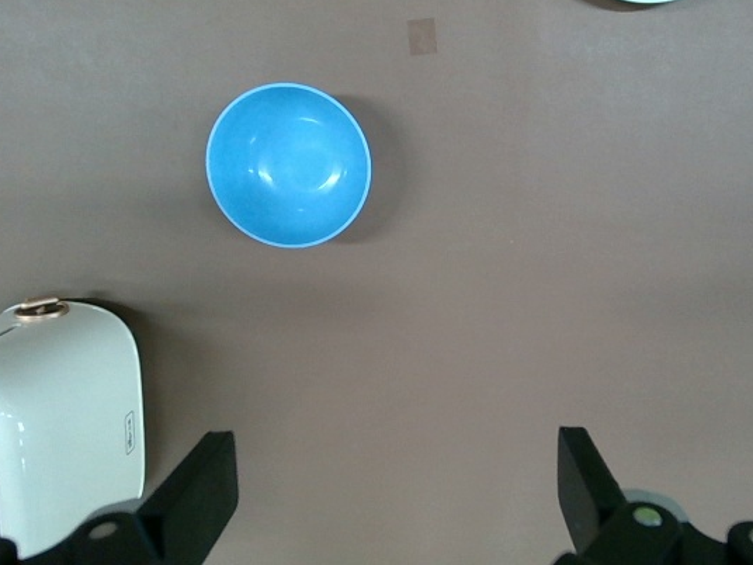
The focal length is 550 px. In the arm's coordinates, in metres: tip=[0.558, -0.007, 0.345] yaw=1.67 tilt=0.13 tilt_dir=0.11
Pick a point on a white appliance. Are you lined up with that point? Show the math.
White appliance: pixel (58, 419)
Going straight down, the gripper lands at: (422, 217)
Offset right in the picture: about -0.280 m
Offset up in the picture: about -0.128 m
Picture right, in the arm's axes = (cos(yaw), sin(yaw)) = (cos(1.67), sin(1.67)) = (-0.099, 0.995)
Picture up, in the arm's axes = (-sin(yaw), cos(yaw)) = (-0.995, -0.099)
Move = offset right * picture right + offset up * picture up = -0.280 * (-0.099, 0.995) + (-0.128) * (-0.995, -0.099) = (0.155, -0.266) m
New position = tip + move = (0.558, -0.007) + (0.155, -0.266) = (0.713, -0.273) m
Distance to move = sqrt(0.155^2 + (-0.266)^2) = 0.308 m
Lined up (within 0.02 m)? 0.308 >= 0.02, so no
